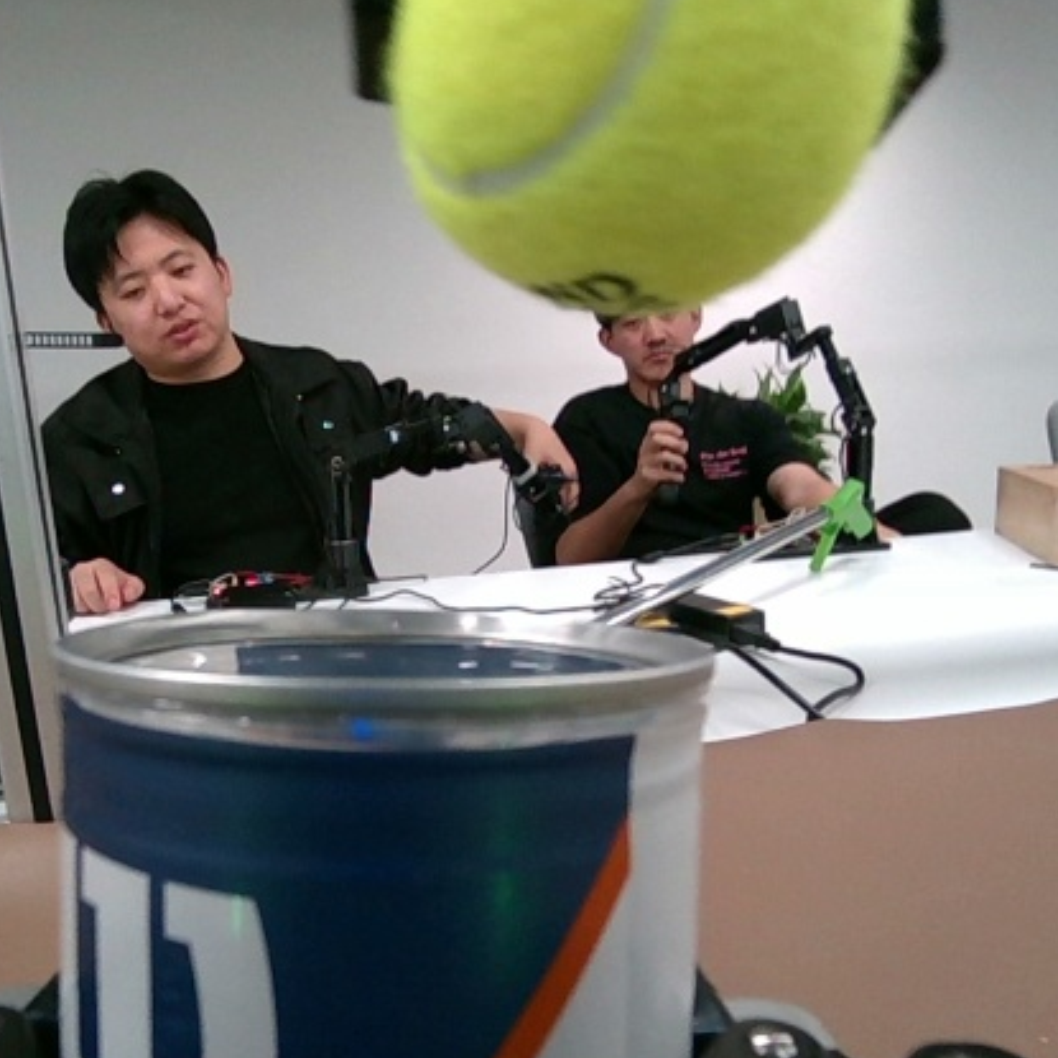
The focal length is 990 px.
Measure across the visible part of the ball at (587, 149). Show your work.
Physical size ≈ 7.6 cm
Opposite edges: (401, 149), (868, 149)
Size in the image = 868 - 401 = 467 px
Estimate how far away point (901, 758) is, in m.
0.599
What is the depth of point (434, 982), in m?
0.085
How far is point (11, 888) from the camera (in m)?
0.481
